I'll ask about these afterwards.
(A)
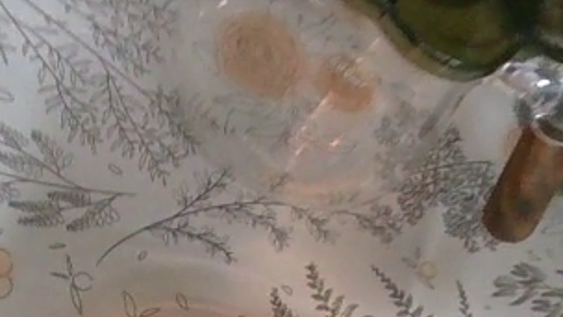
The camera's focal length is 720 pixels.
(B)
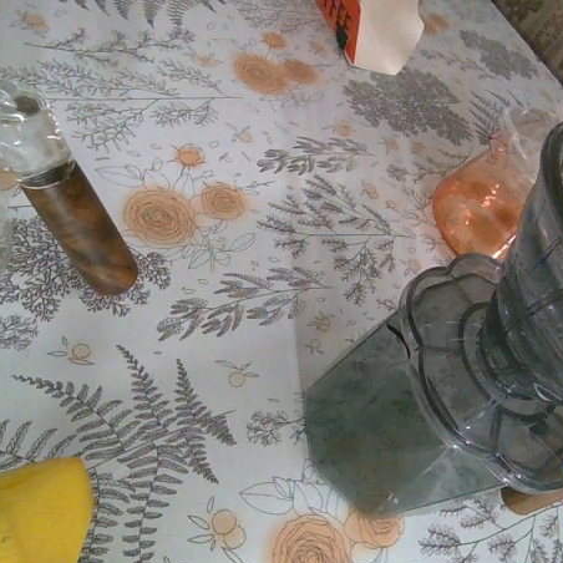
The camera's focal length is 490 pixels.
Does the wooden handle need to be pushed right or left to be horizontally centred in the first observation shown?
Left.
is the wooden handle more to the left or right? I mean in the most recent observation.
Left.
